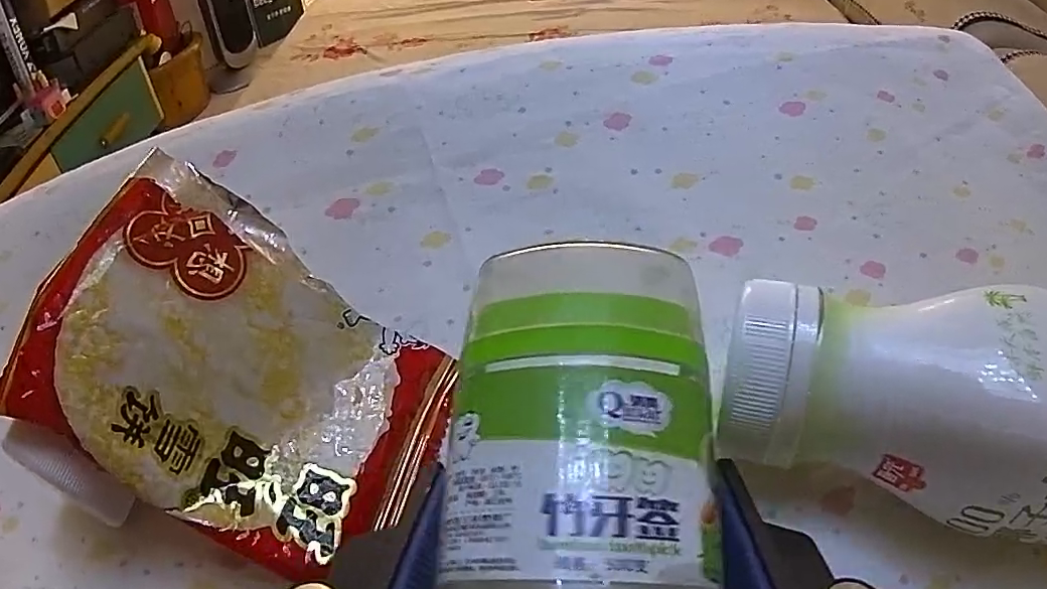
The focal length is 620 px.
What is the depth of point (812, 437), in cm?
11.6
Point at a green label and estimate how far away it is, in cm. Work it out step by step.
Pixel: (582, 443)
Opposite edges: (449, 464), (708, 471)
Span in pixels = √((708 - 449)² + (471 - 464)²) = 259 px
True span ≈ 4.2 cm
Depth = focal length × true span / span in pixels = 620 × 4.2 / 259 = 10.1 cm
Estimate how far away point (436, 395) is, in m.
0.146
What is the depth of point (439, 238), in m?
0.183
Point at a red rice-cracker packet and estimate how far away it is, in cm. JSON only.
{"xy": [214, 352], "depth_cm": 12.1}
